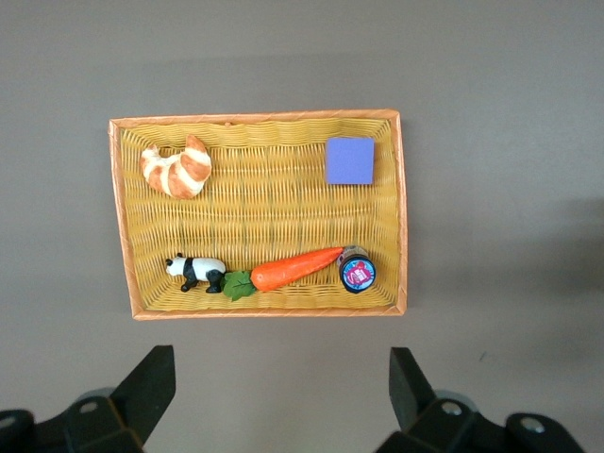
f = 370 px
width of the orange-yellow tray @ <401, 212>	27.7 cm
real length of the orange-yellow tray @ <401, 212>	39.7 cm
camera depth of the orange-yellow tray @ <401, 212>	49.3 cm
